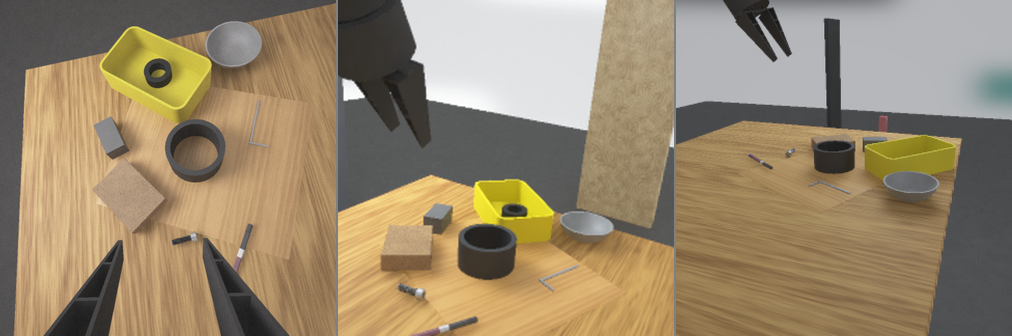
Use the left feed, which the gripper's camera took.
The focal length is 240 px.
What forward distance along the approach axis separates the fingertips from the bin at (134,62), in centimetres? around 38.3 cm
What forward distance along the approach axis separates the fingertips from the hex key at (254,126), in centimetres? around 27.2 cm
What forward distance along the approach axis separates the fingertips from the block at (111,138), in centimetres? around 27.3 cm
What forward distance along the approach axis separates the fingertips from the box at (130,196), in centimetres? around 22.0 cm
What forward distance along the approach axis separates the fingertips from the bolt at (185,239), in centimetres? around 18.8 cm
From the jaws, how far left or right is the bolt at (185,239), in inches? right by 1.4 in
